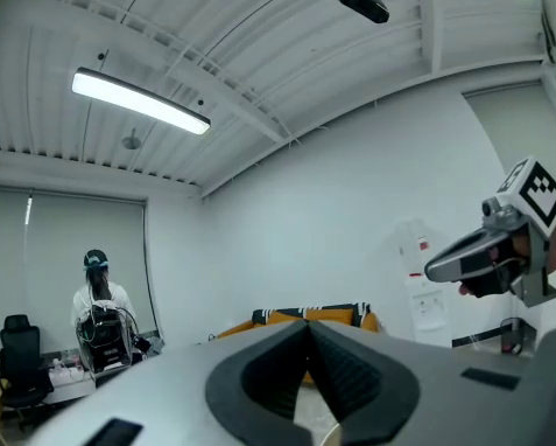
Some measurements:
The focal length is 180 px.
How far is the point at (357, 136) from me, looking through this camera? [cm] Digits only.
184.0
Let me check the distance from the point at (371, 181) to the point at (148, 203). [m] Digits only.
3.285
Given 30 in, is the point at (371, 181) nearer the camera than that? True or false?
false
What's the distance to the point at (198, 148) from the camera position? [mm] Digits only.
2408
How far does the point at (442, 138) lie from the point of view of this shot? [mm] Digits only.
1258
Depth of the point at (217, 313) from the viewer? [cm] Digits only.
295.7
